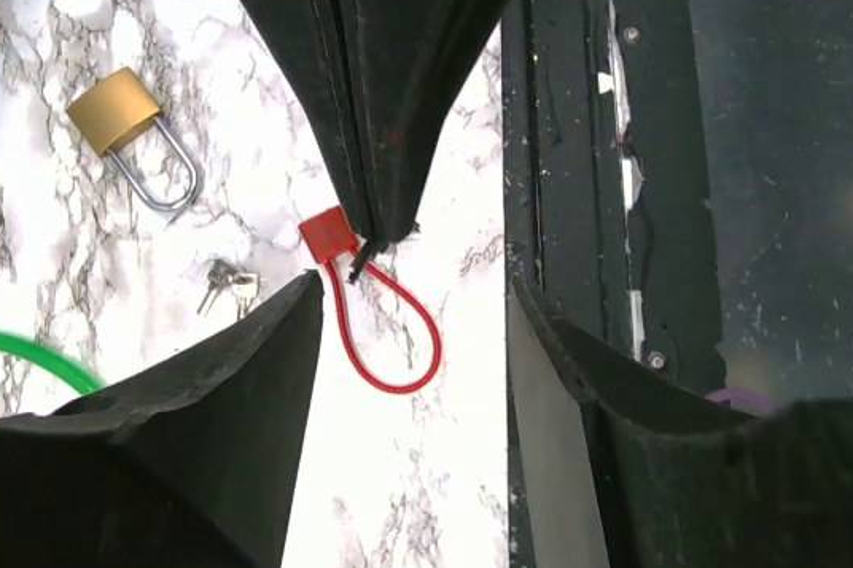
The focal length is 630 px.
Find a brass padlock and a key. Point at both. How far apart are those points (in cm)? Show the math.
Brass padlock: at (116, 108), depth ≈ 45.3 cm
Key: at (220, 276), depth ≈ 44.7 cm
Gap in the image plane ≈ 14.5 cm
Depth gap = 45.3 - 44.7 = 0.6 cm
Total distance = sqrt(gap in the image plane^2 + depth gap^2) = sqrt(14.5^2 + 0.6^2) = 14.5 cm
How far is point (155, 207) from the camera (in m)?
0.447
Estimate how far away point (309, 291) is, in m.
0.131
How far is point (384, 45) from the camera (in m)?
0.092
